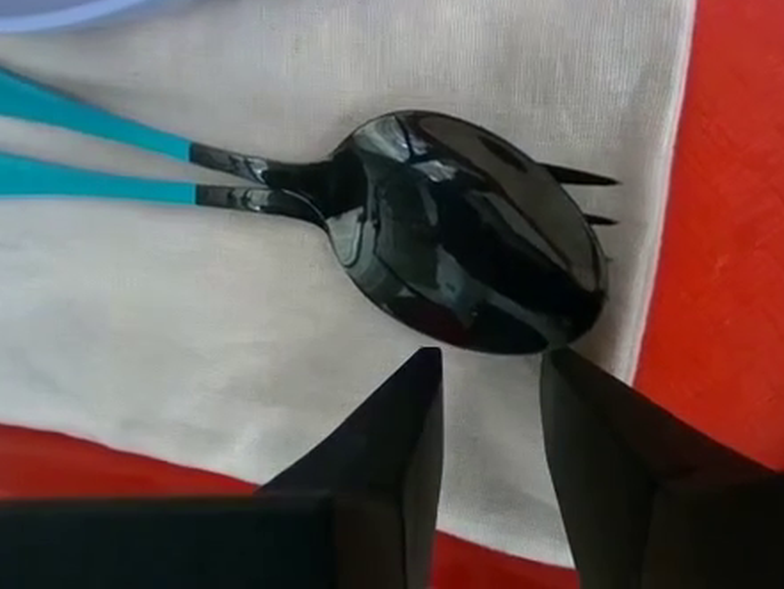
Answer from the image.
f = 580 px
Q1. For someone facing the lens head-on, which arm, right or left, could reach the white napkin seen at (123,314) without crossing their body?
A. right B. left
A1. A.

Q2. Suppose a fan blew on the white napkin seen at (123,314) from the side that faces the centre of the picture. Which way would it get pushed, left or right?
A. left B. right
A2. A.

